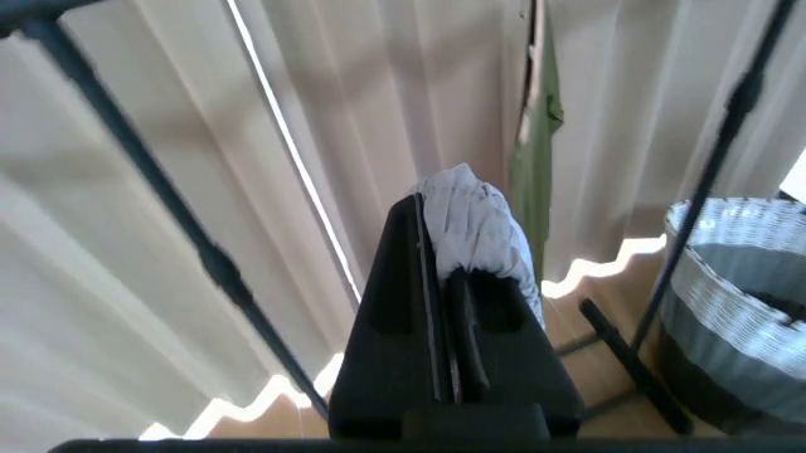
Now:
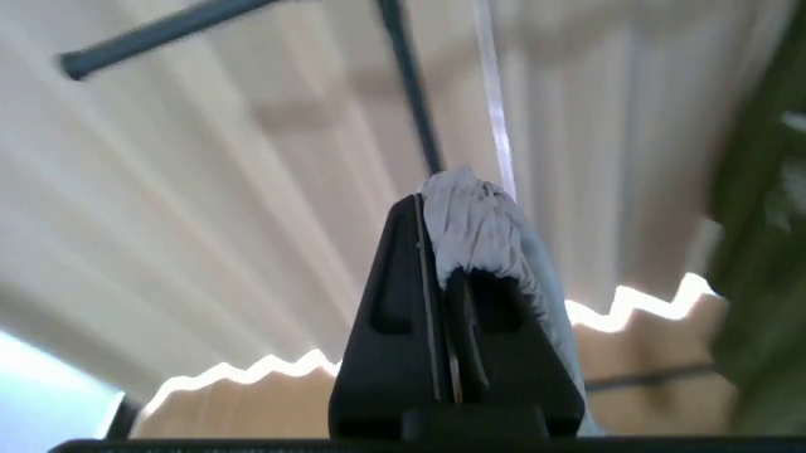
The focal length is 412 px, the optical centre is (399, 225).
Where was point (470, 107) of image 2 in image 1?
[260, 148]
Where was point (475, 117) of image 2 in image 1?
[268, 157]
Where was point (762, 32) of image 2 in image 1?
[509, 76]
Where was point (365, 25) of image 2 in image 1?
[121, 68]
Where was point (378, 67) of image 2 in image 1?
[147, 111]
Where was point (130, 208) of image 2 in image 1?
out of view
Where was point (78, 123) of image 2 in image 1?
out of view
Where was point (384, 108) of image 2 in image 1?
[165, 153]
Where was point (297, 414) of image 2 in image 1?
out of view
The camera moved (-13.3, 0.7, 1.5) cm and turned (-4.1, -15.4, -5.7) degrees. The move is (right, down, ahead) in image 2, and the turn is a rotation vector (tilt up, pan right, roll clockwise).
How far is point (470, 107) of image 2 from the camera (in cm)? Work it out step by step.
In image 1: (260, 148)
Lens distortion: small
With the camera's turn undone = (260, 148) rotated by (4.1, 15.4, 5.7) degrees = (384, 114)
Parallax in x = 384 − 470 = -86 px
Pixels from centre = 384 − 399 = -15 px
Depth = (focal length × move right − pixels from centre × move ahead) / parallax = (412 × (-13.3) − (-15) × 1.5) / (-86) = (-5479.6 − (-22.5)) / (-86) = -5457.1 / (-86) = 63.5 cm
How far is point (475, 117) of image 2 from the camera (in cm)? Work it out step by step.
In image 1: (268, 157)
Lens distortion: small
With the camera's turn undone = (268, 157) rotated by (4.1, 15.4, 5.7) degrees = (390, 123)
Parallax in x = 390 − 475 = -85 px
Pixels from centre = 390 − 399 = -9 px
Depth = (focal length × move right − pixels from centre × move ahead) / parallax = (412 × (-13.3) − (-9) × 1.5) / (-85) = (-5479.6 − (-13.5)) / (-85) = -5466.1 / (-85) = 64.3 cm
